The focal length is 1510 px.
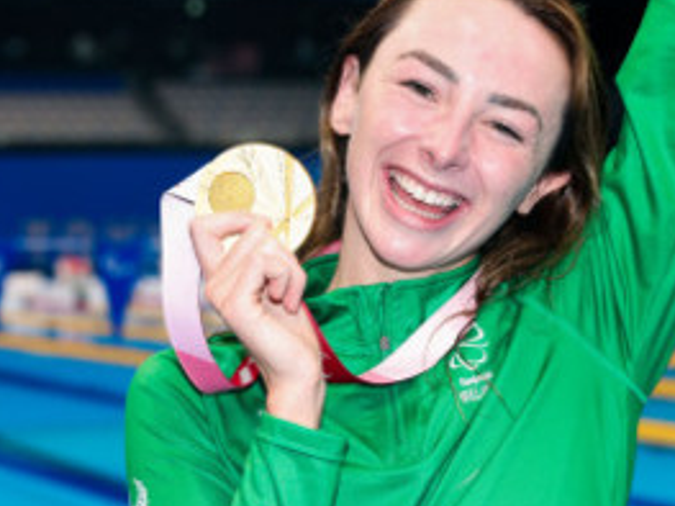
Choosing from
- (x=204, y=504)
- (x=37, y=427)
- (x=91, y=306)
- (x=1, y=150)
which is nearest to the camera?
(x=204, y=504)

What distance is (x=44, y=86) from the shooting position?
90.1 ft

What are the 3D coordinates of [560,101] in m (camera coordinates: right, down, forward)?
(0.19, -0.13, 1.31)

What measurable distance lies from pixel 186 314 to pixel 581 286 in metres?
0.33

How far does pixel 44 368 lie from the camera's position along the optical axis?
11.2m

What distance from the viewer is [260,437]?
1.06 metres

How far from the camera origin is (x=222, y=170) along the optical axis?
117 cm

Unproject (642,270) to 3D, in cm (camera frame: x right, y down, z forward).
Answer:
(26, 2, 129)

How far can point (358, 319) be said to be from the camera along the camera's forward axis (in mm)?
1262

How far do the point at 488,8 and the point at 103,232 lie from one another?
2423 centimetres

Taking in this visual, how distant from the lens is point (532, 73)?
128 cm

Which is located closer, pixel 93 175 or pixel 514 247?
pixel 514 247

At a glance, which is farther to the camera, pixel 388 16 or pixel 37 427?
pixel 37 427

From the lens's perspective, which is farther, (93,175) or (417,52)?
(93,175)

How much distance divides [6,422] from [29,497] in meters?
2.20

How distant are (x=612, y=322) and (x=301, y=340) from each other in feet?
0.99

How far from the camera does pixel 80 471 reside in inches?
268

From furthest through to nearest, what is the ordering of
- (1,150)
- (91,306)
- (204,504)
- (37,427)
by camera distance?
(1,150) → (91,306) → (37,427) → (204,504)

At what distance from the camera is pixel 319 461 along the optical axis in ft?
3.46

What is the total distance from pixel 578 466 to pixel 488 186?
0.84 ft

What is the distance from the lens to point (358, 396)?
1.22 metres

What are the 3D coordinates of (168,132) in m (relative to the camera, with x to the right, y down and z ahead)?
(-2.99, -2.13, 27.30)

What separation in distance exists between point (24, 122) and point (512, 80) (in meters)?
25.7
